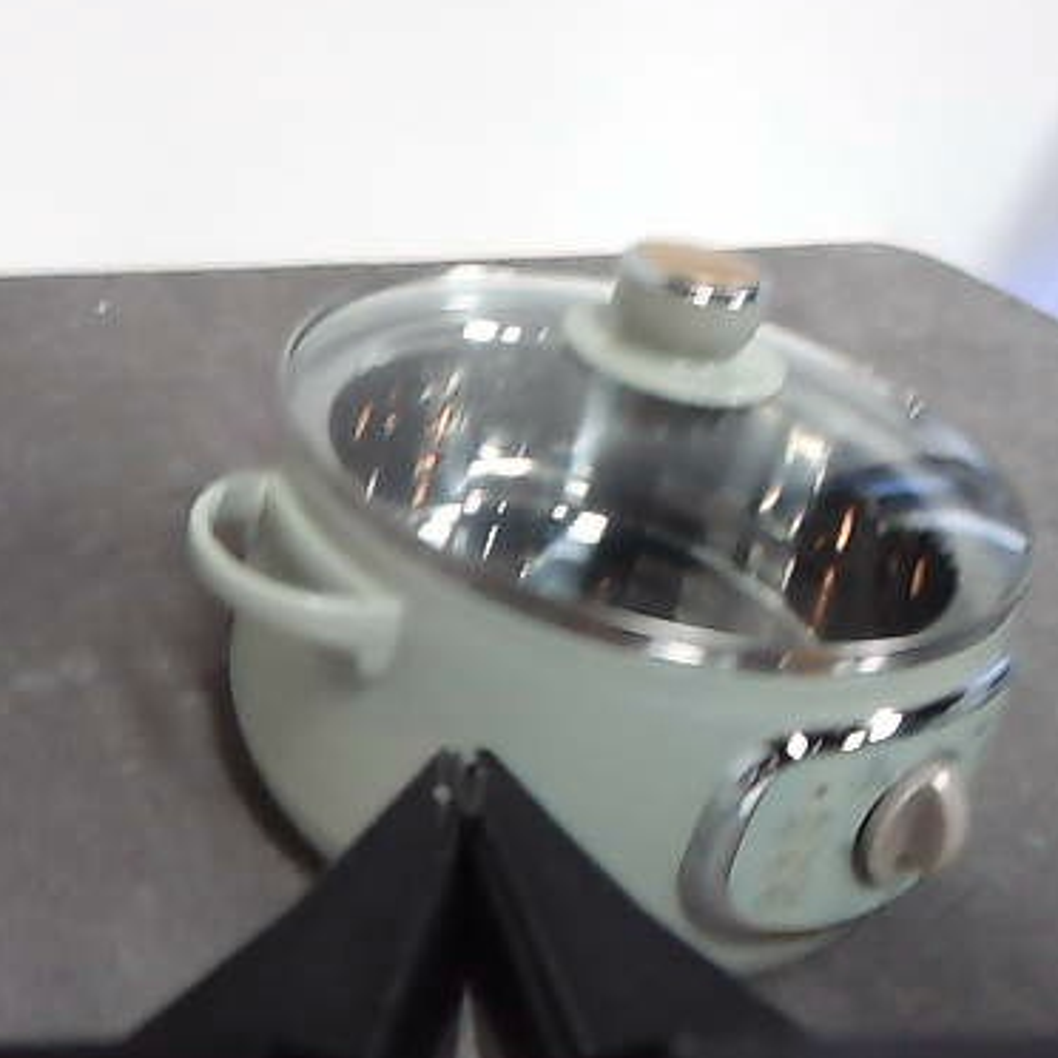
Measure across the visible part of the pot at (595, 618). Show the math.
True size ≈ 22.5 cm
Opposite edges: (247, 471), (1004, 688)
Size in the image = √((1004 − 247)² + (688 − 471)²) = 787 px
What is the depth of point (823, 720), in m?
0.329
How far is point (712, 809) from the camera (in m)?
0.335
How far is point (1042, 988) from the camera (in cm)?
43.1
